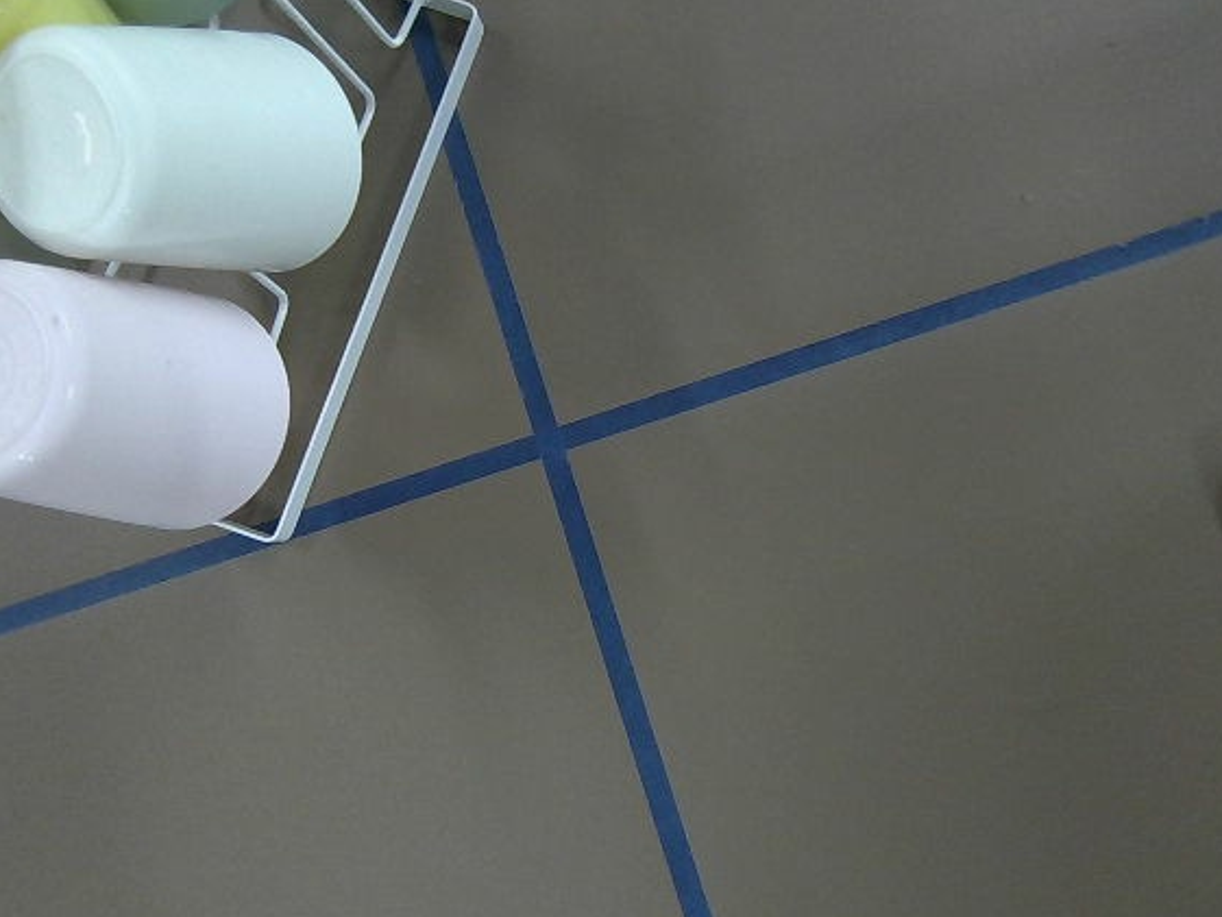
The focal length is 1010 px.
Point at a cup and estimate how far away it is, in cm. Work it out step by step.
Position in the image: (88, 395)
Edge pixels: (80, 511), (120, 282)
Size in pixels = √((120 − 80)² + (511 − 282)²) = 232 px
Real size ≈ 6.2 cm
Depth = focal length × real size / size in pixels = 1010 × 6.2 / 232 = 27.0 cm
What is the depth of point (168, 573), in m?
0.40
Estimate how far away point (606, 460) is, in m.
0.40
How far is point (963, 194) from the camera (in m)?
0.40
